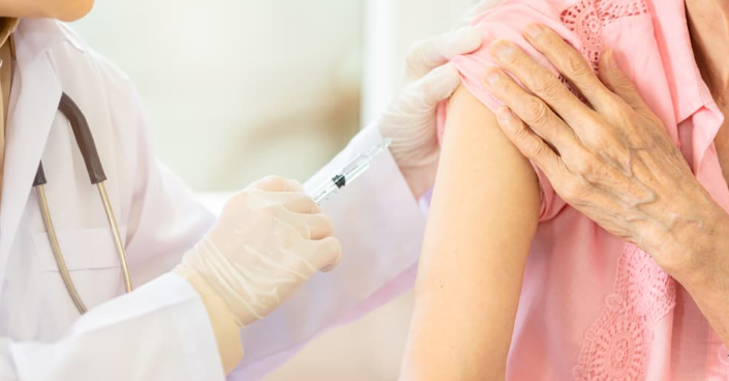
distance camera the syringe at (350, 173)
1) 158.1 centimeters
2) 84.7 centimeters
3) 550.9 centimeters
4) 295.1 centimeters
2)
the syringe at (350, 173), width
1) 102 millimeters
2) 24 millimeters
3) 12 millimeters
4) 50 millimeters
3)
